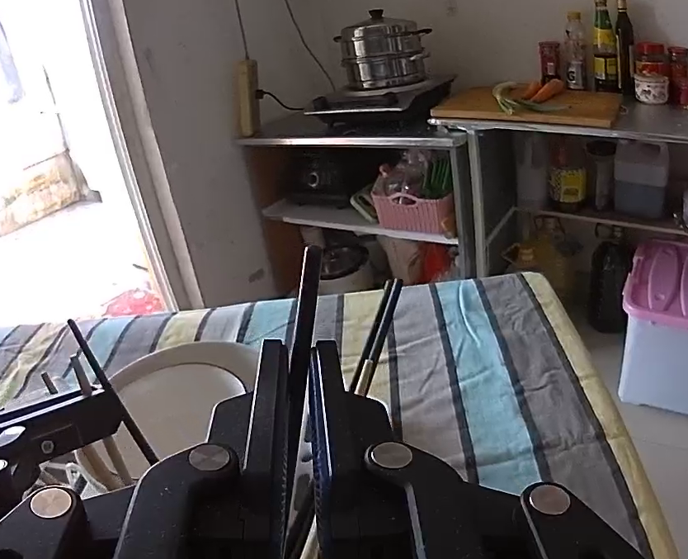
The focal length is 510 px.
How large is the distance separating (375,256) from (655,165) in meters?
0.972

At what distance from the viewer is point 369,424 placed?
94 millimetres

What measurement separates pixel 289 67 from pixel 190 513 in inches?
68.59

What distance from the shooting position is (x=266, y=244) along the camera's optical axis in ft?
5.718

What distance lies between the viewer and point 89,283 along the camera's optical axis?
7.621 feet

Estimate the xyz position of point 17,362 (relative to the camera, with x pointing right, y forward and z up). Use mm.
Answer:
(-408, 543, -116)

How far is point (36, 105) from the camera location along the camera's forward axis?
8.398ft

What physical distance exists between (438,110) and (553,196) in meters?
0.487

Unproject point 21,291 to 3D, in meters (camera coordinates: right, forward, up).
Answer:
(-1.711, 2.324, -0.103)

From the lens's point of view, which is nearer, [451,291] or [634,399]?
[451,291]

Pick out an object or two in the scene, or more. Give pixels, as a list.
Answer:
- dark chopstick [305, 336]

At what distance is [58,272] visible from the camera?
8.123 feet

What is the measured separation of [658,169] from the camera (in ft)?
3.802

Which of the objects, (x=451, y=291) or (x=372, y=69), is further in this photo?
(x=372, y=69)

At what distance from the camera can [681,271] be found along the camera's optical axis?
112.3 cm

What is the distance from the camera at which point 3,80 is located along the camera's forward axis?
7.517ft

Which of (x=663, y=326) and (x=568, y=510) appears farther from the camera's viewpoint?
(x=663, y=326)

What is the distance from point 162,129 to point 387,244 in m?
0.826
